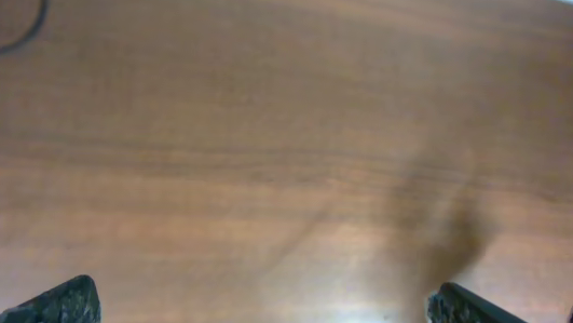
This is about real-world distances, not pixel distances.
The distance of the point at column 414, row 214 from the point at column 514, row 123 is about 28 centimetres.
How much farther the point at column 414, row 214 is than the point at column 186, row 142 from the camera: 8 centimetres.
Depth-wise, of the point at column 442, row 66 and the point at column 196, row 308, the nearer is the point at column 196, row 308.
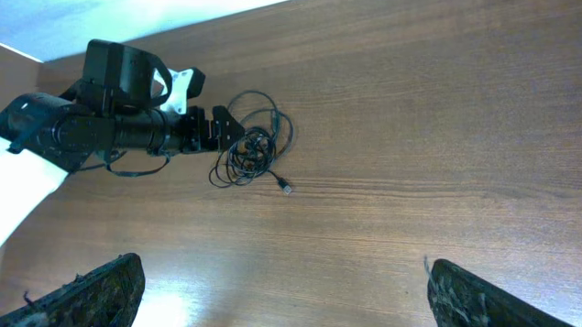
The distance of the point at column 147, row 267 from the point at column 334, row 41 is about 60 centimetres.
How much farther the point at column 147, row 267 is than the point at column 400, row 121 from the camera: 12 centimetres.
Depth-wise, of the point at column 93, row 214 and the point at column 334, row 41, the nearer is the point at column 334, row 41.
